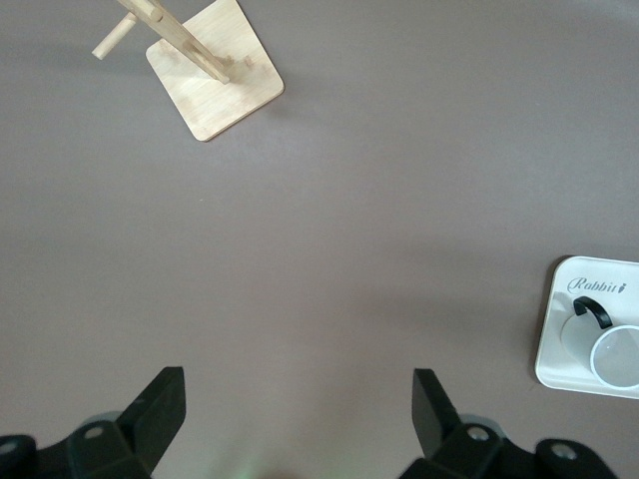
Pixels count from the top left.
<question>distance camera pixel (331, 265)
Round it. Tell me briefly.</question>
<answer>It's 63 centimeters away.</answer>
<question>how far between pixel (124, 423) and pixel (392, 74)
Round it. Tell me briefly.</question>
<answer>It comes to 58 centimeters.</answer>
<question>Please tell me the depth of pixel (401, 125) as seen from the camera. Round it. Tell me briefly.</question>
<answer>Somewhere near 59 centimeters.</answer>
